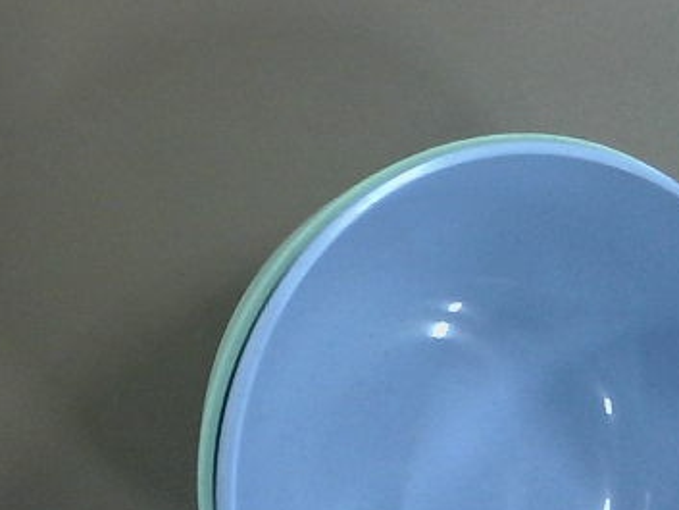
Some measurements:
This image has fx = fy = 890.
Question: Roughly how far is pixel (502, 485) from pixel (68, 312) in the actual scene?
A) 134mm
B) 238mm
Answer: A

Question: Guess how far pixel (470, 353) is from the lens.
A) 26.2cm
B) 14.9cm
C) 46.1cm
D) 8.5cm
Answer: A

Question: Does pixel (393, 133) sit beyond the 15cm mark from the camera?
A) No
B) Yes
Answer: B

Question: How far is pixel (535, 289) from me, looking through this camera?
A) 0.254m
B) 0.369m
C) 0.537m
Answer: A

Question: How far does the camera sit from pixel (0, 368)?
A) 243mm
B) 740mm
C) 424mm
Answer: A

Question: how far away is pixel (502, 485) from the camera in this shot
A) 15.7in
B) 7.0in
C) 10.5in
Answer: C

